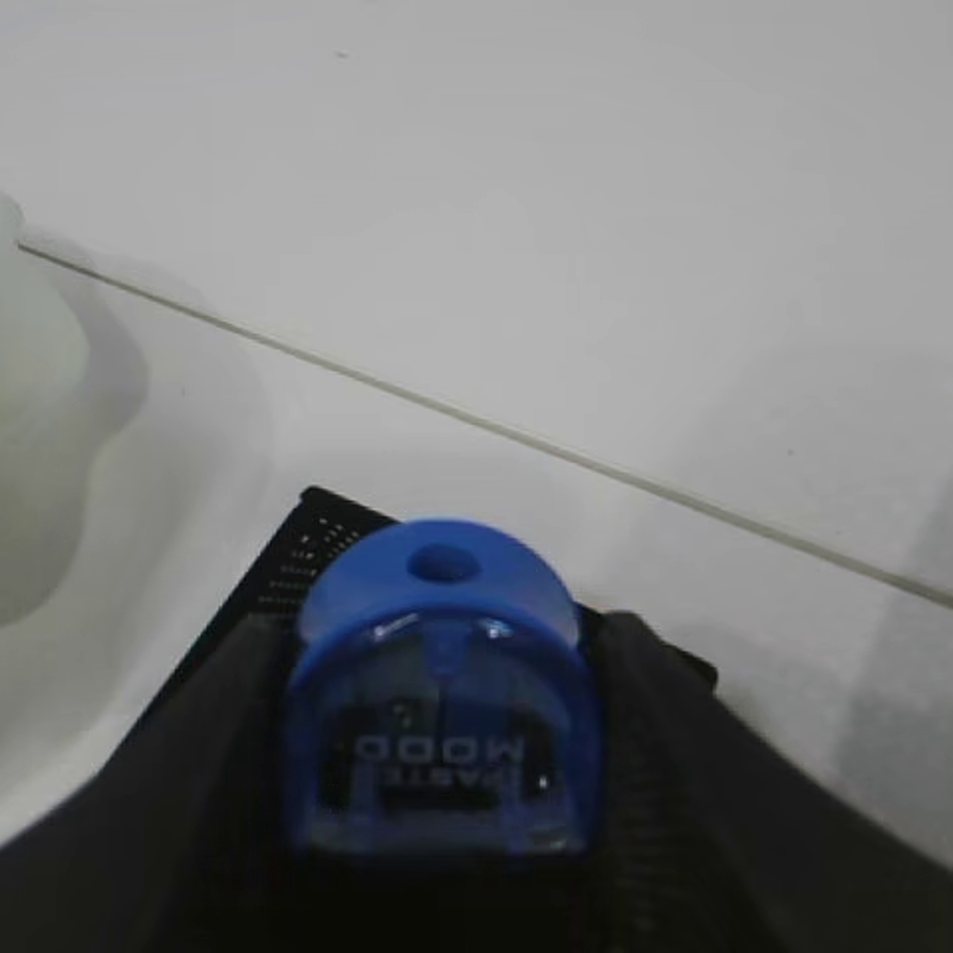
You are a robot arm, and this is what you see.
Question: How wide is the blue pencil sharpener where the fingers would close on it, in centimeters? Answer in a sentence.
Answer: The blue pencil sharpener has a width of 3.1 centimetres.

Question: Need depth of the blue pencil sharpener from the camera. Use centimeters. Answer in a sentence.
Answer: From the lens, the blue pencil sharpener is about 9.9 centimetres away.

